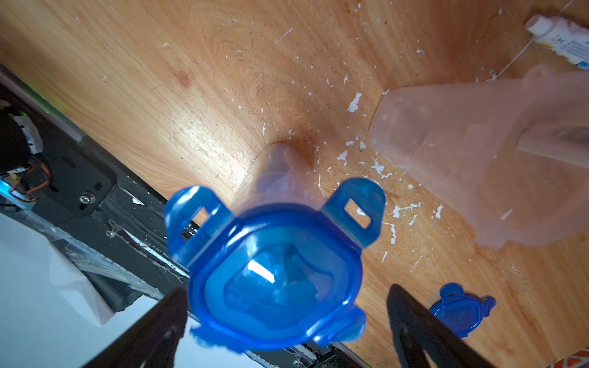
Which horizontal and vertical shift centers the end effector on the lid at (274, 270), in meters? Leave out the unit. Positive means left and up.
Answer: +0.007, +0.011
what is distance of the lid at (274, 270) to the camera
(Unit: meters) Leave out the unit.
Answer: 0.094
